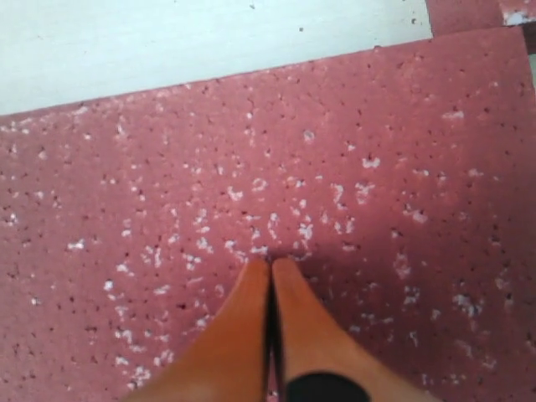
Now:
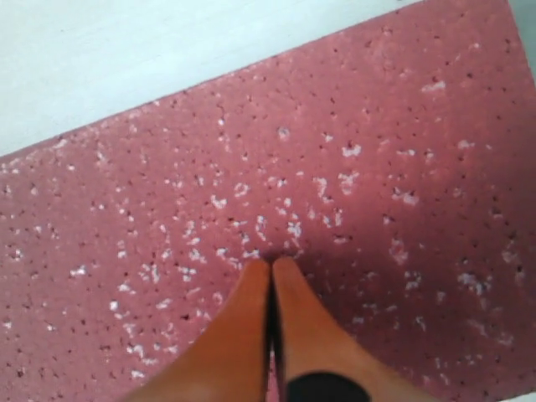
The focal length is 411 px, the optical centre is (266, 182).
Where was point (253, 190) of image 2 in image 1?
[270, 187]
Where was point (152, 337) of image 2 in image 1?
[144, 323]
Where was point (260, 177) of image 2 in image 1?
[279, 175]
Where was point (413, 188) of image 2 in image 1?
[423, 206]
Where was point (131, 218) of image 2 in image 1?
[142, 197]
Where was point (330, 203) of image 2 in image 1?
[343, 211]
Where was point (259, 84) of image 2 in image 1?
[292, 85]
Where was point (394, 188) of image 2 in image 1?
[406, 204]
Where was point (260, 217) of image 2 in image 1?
[274, 214]
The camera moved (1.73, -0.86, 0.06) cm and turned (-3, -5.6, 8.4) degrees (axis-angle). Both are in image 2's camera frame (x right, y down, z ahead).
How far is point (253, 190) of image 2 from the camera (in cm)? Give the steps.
Same point in image 1: (270, 187)
Lens distortion: small
Corrected for the turn = (270, 187) rotated by (3, 5.6, -8.4) degrees = (309, 162)
Parallax in x = 309 − 253 = 56 px
Pixels from centre = 309 − 266 = 43 px
Depth = (focal length × move right − pixels from centre × move ahead) ÷ parallax = (411 × 1.73 − 43 × 0.06) ÷ 56 = (711.03 − 2.58) ÷ 56 = 708.45 ÷ 56 = 12.7 cm
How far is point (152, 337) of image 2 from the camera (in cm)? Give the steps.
Same point in image 1: (144, 323)
Lens distortion: small
Corrected for the turn = (144, 323) rotated by (3, 5.6, -8.4) degrees = (207, 309)
Parallax in x = 207 − 152 = 55 px
Pixels from centre = 207 − 266 = -59 px
Depth = (focal length × move right − pixels from centre × move ahead) ÷ parallax = (411 × 1.73 − (-59) × 0.06) ÷ 55 = (711.03 − (-3.54)) ÷ 55 = 714.57 ÷ 55 = 13.0 cm
